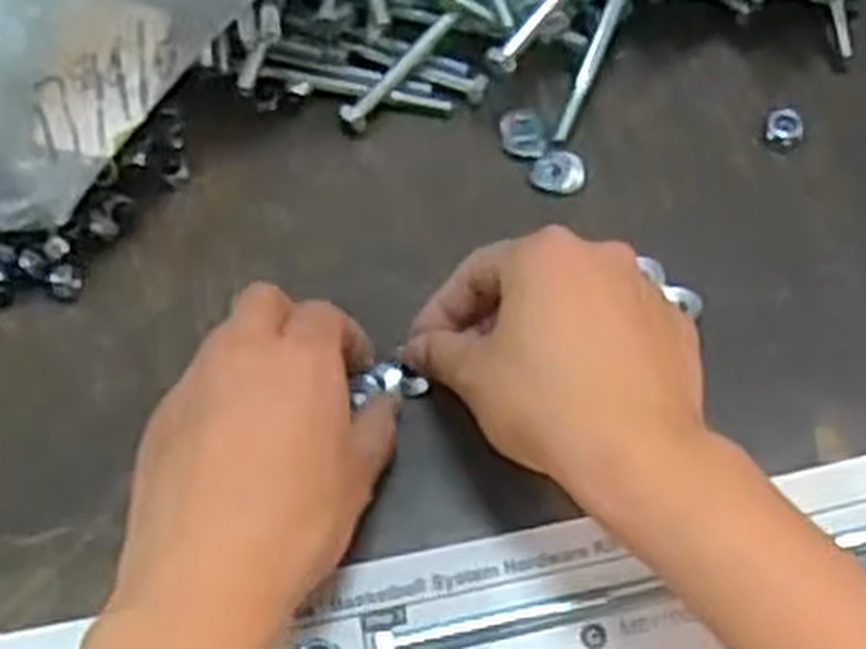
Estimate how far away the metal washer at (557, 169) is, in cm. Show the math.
Edges: (528, 174), (586, 174)
Physical span ≈ 2.5 cm
Apparent span = 586 − 528 = 58 px
Focal length ≈ 1260 px
Distance = focal length × physical span / apparent span = 1260 × 2.5 / 58 = 54.3 cm
